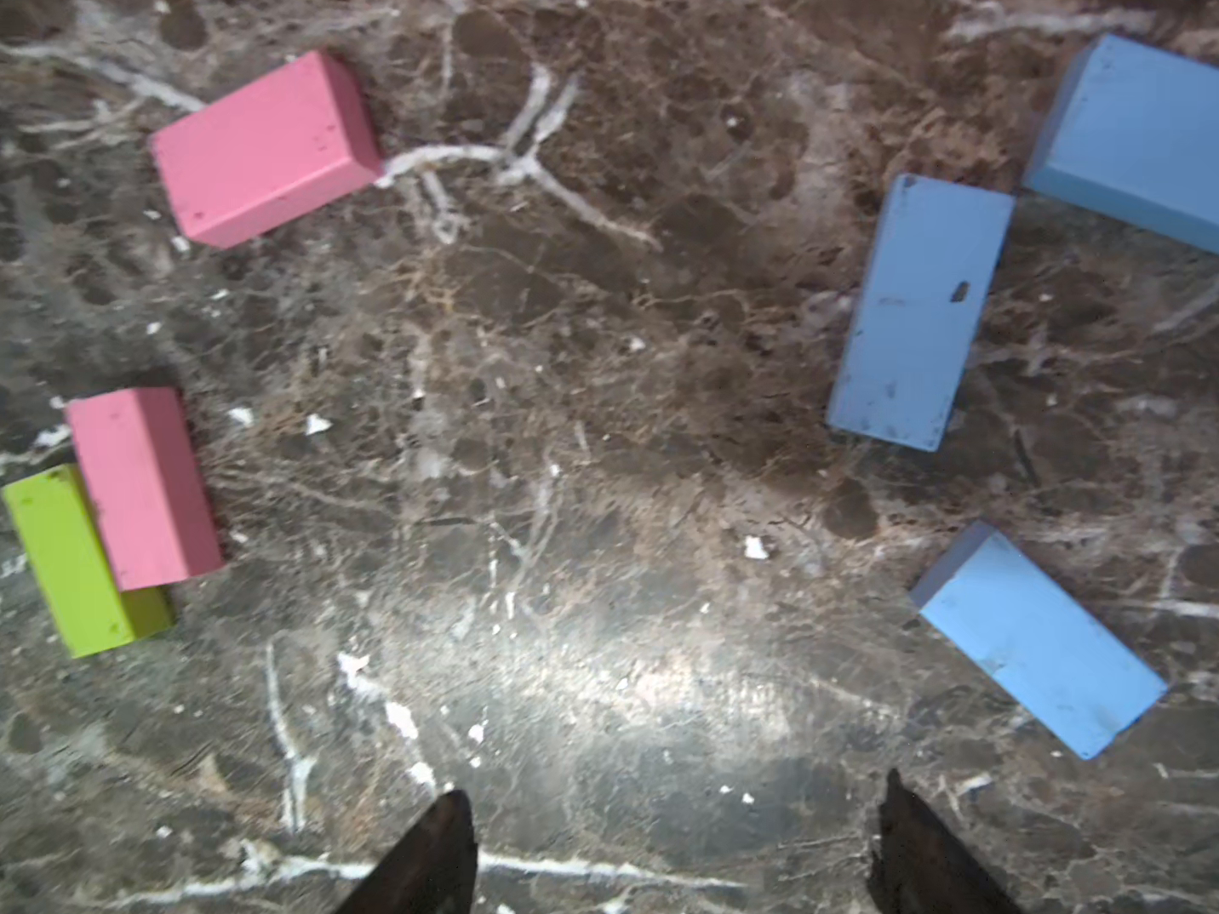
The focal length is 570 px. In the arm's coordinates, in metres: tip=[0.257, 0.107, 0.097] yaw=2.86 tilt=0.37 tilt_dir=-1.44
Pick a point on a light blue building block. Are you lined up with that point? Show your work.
Light blue building block: pixel (1181, 147)
Spot straight below the gripper: (717, 627)
Gap right in the image: about 0.108 m
Gap up in the image: about 0.120 m
Image right, in the arm's axes = (cos(yaw), sin(yaw)) = (cos(2.86), sin(2.86)) = (-0.961, 0.278)
Image up, in the arm's axes = (-sin(yaw), cos(yaw)) = (-0.278, -0.961)
Move = gap right * image right + gap up * image up = 0.108 * (-0.961, 0.278) + 0.120 * (-0.278, -0.961) = (-0.137, -0.085) m
Goal = tip + move = (0.257, 0.107) + (-0.137, -0.085) = (0.120, 0.022) m
Distance to move = sqrt((-0.137)^2 + (-0.085)^2) = 0.161 m
Lined up (within 0.02 m)? 0.161 >= 0.02, so no
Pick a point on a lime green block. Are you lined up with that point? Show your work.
Lime green block: pixel (103, 619)
Spot straight below the gripper: (717, 627)
Gap right in the image: about -0.208 m
Gap up in the image: about -0.005 m
Image right, in the arm's axes = (cos(yaw), sin(yaw)) = (cos(2.86), sin(2.86)) = (-0.961, 0.278)
Image up, in the arm's axes = (-sin(yaw), cos(yaw)) = (-0.278, -0.961)
Move = gap right * image right + gap up * image up = -0.208 * (-0.961, 0.278) + (-0.005) * (-0.278, -0.961) = (0.201, -0.053) m
Goal = tip + move = (0.257, 0.107) + (0.201, -0.053) = (0.458, 0.054) m
Distance to move = sqrt(0.201^2 + (-0.053)^2) = 0.208 m
Lined up (within 0.02 m)? 0.208 >= 0.02, so no
